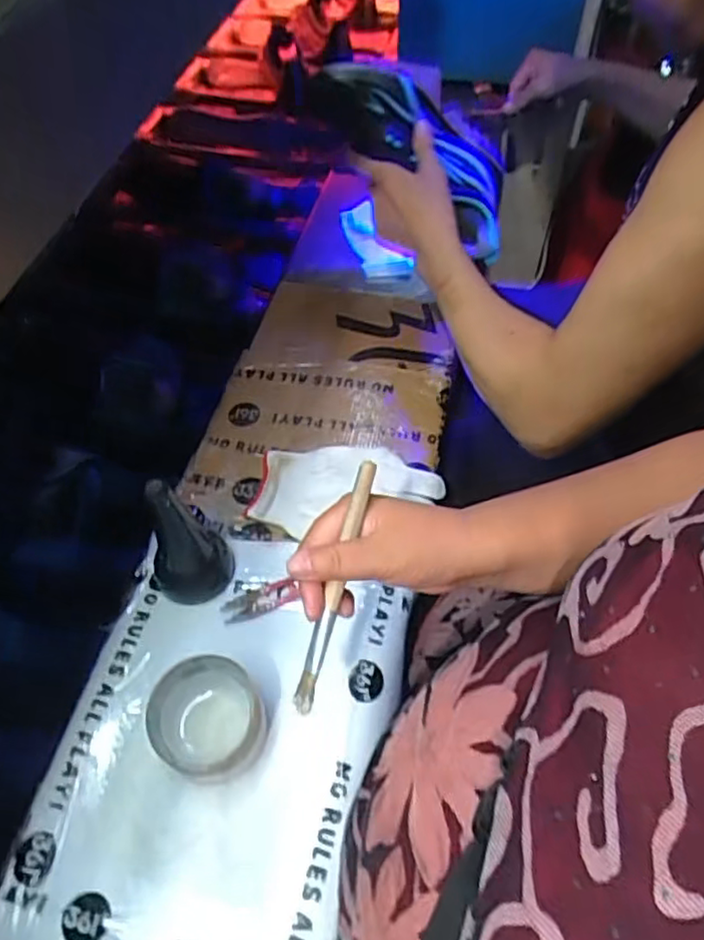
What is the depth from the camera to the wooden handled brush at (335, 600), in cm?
39.2
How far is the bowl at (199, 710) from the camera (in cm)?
49.6
